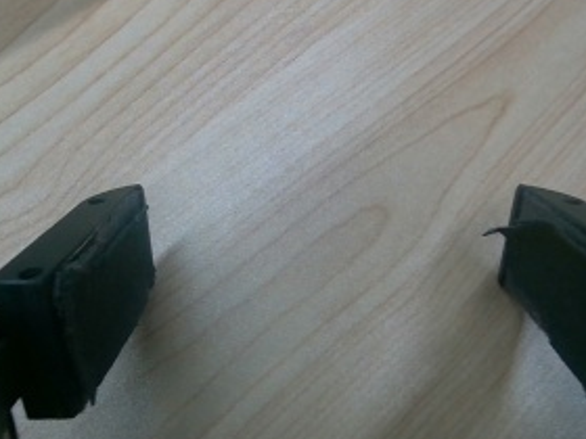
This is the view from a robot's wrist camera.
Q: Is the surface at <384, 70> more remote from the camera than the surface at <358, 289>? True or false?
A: True.
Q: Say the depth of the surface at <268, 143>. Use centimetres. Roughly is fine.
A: Roughly 12 centimeters.
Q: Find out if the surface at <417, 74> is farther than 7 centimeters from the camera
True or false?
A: True.
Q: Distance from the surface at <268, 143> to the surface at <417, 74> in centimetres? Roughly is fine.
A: Roughly 5 centimeters.
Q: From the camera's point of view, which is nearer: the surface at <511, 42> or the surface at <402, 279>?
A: The surface at <402, 279>.
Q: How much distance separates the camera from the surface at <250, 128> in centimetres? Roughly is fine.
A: Roughly 12 centimeters.
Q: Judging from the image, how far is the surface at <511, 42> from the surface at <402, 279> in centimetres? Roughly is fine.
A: Roughly 8 centimeters.
